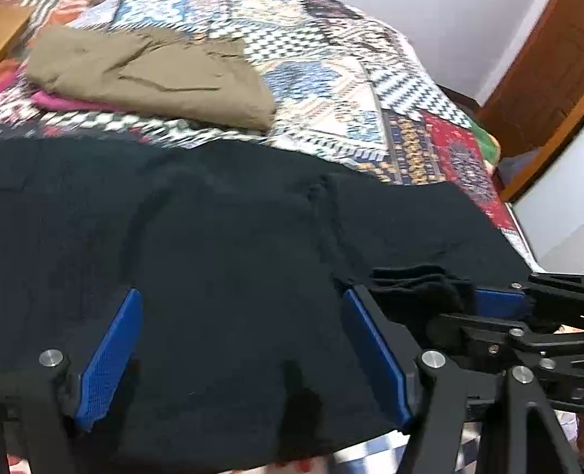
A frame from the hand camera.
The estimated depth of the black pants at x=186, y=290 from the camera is 17.7 cm.
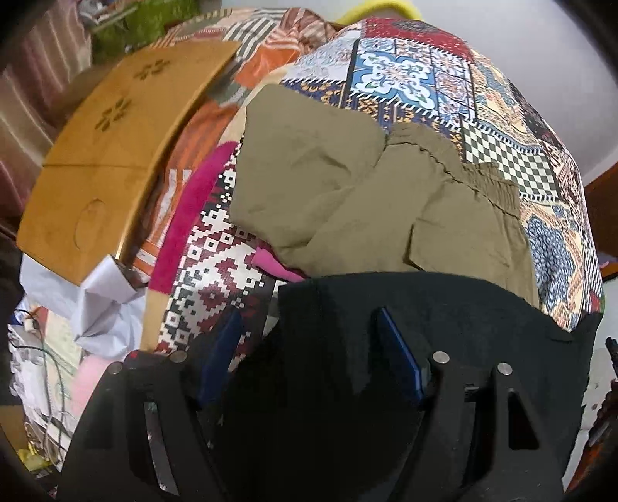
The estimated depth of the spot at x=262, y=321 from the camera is 16.3 cm.
